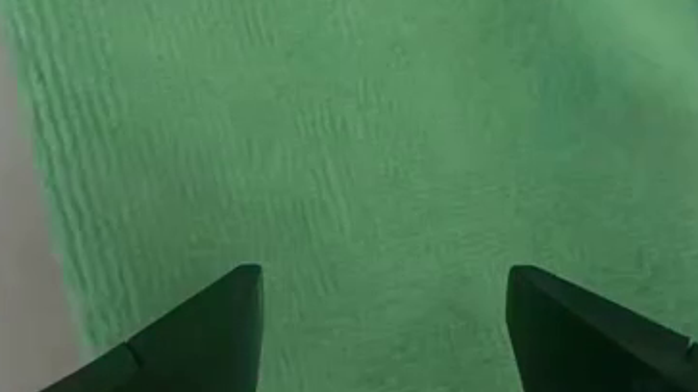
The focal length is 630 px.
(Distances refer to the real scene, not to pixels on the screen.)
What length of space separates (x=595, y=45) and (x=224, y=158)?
8.4 cm

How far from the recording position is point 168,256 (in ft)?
0.39

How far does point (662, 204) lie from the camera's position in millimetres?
141

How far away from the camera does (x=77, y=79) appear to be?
11.5 cm

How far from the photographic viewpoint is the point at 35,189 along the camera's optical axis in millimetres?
114

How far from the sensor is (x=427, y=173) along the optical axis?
130mm

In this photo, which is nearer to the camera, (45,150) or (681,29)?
(45,150)

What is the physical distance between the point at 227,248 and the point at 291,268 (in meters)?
0.01

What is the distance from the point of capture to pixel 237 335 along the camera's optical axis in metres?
0.09

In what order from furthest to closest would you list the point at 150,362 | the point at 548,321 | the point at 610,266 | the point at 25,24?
the point at 610,266 → the point at 25,24 → the point at 548,321 → the point at 150,362

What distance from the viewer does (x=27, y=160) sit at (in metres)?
0.11

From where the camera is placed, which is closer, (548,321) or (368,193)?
(548,321)

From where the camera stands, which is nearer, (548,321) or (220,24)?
(548,321)

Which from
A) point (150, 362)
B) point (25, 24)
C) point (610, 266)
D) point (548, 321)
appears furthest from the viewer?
point (610, 266)

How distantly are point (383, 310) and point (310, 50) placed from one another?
5.4 cm

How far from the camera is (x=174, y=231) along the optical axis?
0.12 m

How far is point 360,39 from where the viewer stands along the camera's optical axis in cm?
12.7

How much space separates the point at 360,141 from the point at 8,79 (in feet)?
0.22

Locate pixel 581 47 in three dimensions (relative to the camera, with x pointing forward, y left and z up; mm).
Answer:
(137, -51, 33)

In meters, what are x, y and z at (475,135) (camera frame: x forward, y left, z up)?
(0.132, -0.027, 0.013)

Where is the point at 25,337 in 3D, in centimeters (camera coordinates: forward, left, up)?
(11.3, 6.0, -2.6)

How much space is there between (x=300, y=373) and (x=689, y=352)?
0.07 m

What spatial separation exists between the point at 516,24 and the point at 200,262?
0.08 metres
